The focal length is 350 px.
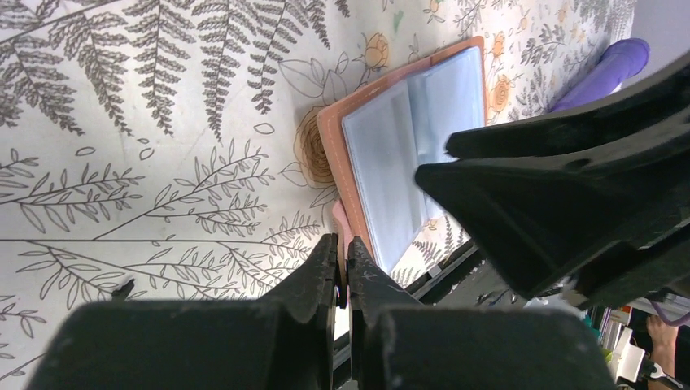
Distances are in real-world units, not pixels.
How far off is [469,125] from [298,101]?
14.6 centimetres

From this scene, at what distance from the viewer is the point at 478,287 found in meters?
0.333

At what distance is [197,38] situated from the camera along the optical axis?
0.121 m

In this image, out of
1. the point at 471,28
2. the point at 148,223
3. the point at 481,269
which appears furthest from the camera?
the point at 481,269

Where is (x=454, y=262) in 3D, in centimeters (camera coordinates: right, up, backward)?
(9.4, -5.6, -30.4)

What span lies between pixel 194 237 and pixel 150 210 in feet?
0.064

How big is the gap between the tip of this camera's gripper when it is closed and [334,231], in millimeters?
36

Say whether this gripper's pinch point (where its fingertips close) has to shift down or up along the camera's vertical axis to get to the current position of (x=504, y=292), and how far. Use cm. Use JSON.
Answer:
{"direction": "down", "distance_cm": 8.2}

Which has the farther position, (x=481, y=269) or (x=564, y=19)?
(x=564, y=19)

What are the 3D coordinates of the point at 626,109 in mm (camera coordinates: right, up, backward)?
(118, 38, -146)

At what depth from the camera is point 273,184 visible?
0.506ft

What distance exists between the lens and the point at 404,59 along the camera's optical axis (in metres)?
0.197

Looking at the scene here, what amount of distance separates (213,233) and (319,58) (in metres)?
0.089

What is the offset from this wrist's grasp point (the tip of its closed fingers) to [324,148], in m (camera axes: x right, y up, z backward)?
(-0.008, 0.041, -0.009)

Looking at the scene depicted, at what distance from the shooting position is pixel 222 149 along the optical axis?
135 mm

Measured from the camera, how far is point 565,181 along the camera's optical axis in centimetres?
12.8

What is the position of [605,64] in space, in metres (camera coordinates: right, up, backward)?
(0.310, 0.161, -0.414)

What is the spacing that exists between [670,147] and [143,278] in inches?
6.83

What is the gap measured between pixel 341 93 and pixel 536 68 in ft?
0.815

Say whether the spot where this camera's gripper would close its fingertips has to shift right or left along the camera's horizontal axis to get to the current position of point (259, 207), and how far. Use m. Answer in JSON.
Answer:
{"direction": "left", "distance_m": 0.036}

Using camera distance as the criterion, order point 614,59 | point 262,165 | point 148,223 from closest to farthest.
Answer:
point 148,223 → point 262,165 → point 614,59

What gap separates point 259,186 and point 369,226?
0.064m

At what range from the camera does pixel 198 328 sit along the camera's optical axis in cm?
3.2

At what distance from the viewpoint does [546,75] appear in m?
0.345

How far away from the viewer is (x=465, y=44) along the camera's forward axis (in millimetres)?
231

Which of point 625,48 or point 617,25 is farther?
point 617,25

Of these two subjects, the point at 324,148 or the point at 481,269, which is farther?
the point at 481,269
